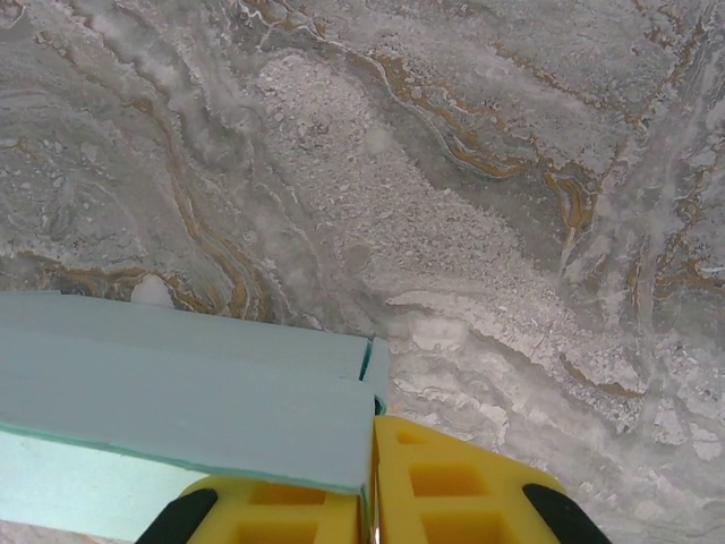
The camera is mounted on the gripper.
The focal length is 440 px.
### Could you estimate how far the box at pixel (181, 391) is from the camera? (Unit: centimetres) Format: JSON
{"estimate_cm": 8.1}

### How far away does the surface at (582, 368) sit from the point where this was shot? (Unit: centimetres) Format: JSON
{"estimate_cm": 19.5}

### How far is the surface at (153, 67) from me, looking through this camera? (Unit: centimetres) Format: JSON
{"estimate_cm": 21.1}

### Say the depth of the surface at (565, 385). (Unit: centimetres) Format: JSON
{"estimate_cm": 19.5}

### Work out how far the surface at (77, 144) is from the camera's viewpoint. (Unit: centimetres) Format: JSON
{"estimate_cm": 21.0}

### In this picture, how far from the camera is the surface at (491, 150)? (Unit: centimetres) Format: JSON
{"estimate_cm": 20.2}

